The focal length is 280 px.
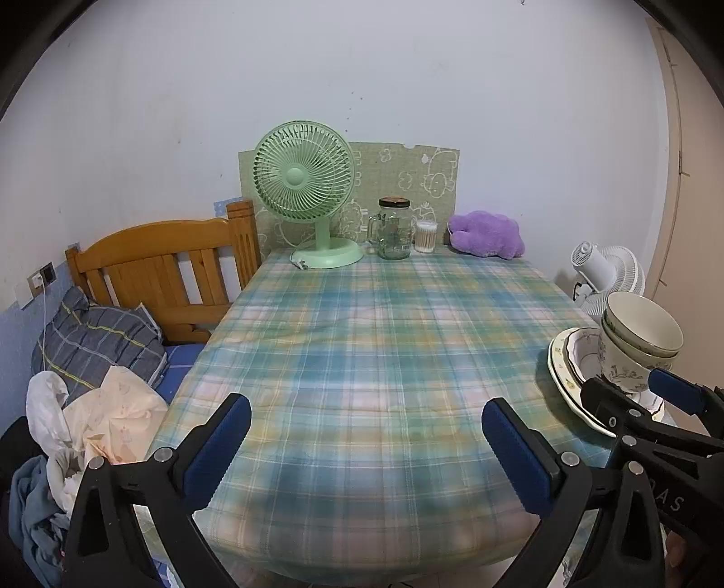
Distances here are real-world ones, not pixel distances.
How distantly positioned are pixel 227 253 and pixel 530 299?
80.6 centimetres

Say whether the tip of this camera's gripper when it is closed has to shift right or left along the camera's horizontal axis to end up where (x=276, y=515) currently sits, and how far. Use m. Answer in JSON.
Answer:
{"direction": "left", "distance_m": 0.074}

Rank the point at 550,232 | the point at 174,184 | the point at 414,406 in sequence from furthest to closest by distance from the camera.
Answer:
the point at 550,232 > the point at 174,184 > the point at 414,406

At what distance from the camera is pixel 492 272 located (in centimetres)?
60.7

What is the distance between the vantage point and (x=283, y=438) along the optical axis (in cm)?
25.1

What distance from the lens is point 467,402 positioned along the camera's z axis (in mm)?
291

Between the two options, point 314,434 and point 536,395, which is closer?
point 314,434

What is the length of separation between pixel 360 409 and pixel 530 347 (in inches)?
10.86

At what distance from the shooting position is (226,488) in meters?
0.195

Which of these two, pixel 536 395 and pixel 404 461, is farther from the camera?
pixel 536 395

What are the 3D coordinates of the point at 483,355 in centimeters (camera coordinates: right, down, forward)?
(16.5, 5.7, 36.0)

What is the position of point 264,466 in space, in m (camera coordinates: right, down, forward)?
(-0.094, 0.142, 0.222)

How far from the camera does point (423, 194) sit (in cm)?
69.7

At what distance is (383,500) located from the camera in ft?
0.650

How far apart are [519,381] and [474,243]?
460 millimetres

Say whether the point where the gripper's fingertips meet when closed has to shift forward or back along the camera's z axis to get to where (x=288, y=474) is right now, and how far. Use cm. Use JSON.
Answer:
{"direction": "forward", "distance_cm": 8.6}

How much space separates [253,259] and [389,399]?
0.610 m

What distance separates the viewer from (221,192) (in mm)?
659

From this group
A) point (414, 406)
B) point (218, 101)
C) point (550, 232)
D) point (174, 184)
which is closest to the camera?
point (414, 406)

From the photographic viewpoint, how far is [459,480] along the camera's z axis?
21.0 centimetres

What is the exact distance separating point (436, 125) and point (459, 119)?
0.067 meters

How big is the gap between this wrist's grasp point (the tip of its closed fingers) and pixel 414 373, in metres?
0.216

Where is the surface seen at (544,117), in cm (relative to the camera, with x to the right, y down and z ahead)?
(53.7, -59.1, 54.2)

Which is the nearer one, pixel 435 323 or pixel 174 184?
pixel 435 323

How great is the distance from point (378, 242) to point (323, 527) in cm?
58.8

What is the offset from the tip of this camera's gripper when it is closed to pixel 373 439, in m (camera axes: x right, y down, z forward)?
(0.008, 0.088, 0.123)

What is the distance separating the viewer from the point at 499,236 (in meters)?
0.662
